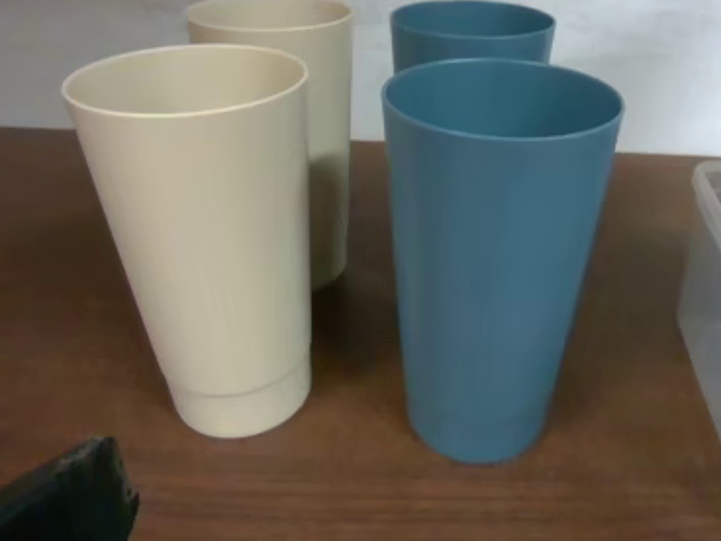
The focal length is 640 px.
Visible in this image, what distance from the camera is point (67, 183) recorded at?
1.857ft

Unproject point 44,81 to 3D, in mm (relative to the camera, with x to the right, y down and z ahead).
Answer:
(-305, -185, 652)

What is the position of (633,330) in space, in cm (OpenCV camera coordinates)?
(16.6, 3.7, 37.0)

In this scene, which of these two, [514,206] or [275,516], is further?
[275,516]

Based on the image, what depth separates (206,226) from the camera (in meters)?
0.245

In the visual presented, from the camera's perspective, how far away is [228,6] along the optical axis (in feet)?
1.199

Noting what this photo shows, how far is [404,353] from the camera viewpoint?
0.951ft

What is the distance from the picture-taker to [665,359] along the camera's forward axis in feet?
1.141

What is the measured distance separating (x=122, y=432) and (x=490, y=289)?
0.201 metres

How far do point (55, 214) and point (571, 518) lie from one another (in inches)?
17.15

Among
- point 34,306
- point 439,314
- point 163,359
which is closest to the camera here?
point 439,314

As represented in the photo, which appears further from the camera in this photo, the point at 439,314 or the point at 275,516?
the point at 275,516

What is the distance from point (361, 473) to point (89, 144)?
179mm

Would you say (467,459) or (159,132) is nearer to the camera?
(159,132)

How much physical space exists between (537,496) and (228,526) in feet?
0.439

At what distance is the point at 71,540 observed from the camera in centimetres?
8.7

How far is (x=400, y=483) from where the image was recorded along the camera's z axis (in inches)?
11.46

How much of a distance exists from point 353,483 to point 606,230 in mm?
287

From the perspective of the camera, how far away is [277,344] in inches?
11.62

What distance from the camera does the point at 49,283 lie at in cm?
43.9

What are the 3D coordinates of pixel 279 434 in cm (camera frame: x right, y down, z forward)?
(-3.8, 7.9, 32.1)

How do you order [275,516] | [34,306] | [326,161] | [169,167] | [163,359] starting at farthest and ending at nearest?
[34,306] → [326,161] → [163,359] → [275,516] → [169,167]

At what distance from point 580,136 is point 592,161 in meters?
0.014
